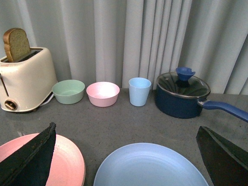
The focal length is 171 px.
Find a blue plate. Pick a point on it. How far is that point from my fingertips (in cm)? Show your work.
Where the fingertips would meet: at (124, 130), depth ≈ 10.0 cm
Blue plate: at (152, 172), depth ≈ 37.6 cm
Ahead = object depth - fingertip depth = 37.6 - 10.0 = 27.6 cm
Right of the fingertips ≈ 8.3 cm
Down from the fingertips ≈ 15.5 cm
Distance = √(ahead² + right² + down²) = √(27.6² + 8.3² + 15.5²) = 32.7 cm
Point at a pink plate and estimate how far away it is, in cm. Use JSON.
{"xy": [66, 159], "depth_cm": 39.4}
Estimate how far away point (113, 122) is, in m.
0.53
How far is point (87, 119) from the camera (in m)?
0.54
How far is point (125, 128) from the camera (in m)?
0.51
